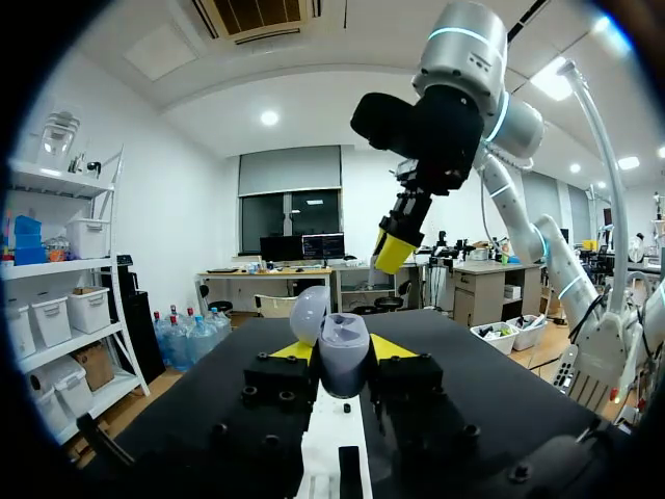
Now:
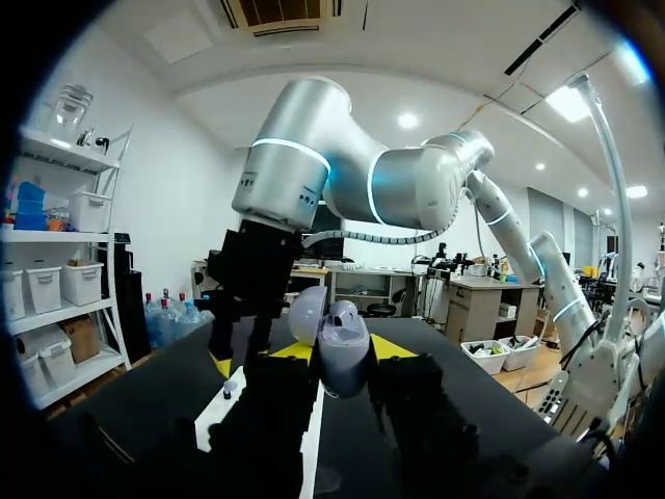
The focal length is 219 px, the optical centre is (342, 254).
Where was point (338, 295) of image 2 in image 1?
[344, 293]
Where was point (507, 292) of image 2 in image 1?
[510, 274]
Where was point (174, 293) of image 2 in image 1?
[181, 309]
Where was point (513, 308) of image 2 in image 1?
[518, 288]
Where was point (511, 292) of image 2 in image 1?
[514, 273]
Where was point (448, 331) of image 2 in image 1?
[456, 317]
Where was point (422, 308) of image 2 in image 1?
[428, 297]
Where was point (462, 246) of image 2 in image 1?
[461, 232]
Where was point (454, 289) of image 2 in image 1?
[458, 276]
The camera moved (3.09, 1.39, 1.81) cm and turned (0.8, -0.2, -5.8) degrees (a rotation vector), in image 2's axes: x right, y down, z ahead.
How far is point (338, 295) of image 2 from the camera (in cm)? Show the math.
Same point in image 1: (344, 293)
Lens distortion: small
Without the rotation = (344, 293) rotated by (-0.8, 0.2, 5.8) degrees = (341, 296)
Parallax in x = 341 - 338 = 3 px, too small to triangulate
Estimated depth ≈ 260.9 cm
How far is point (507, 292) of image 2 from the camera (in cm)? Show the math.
Same point in image 1: (510, 274)
Lens distortion: too large to triangulate
Estimated depth ≈ 179.2 cm
